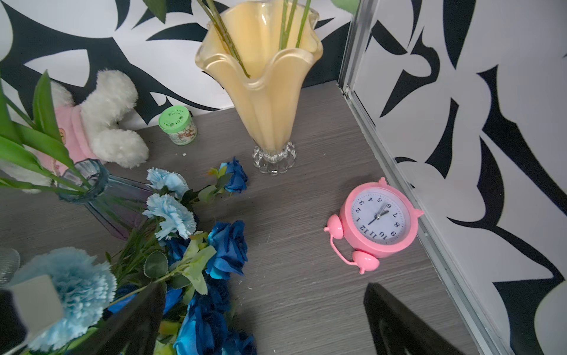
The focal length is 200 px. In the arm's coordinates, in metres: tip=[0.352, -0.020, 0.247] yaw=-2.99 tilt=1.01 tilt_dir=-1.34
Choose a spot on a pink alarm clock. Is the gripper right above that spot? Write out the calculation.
Pink alarm clock: at (376, 222)
Going straight down, the gripper lands at: (294, 303)
Error right in the picture ~ 0.135 m
Error up in the picture ~ 0.102 m
Picture right, in the arm's axes = (cos(yaw), sin(yaw)) = (cos(-2.99), sin(-2.99)) = (-0.989, -0.151)
Picture up, in the arm's axes = (-sin(yaw), cos(yaw)) = (0.151, -0.989)
Move = error right * picture right + error up * picture up = 0.135 * (-0.989, -0.151) + 0.102 * (0.151, -0.989) = (-0.118, -0.121) m
Target = tip + move = (0.352, -0.020) + (-0.118, -0.121) = (0.234, -0.141) m
Distance to move = sqrt((-0.118)**2 + (-0.121)**2) = 0.169 m
Lined up (within 0.02 m)? 0.169 >= 0.02, so no
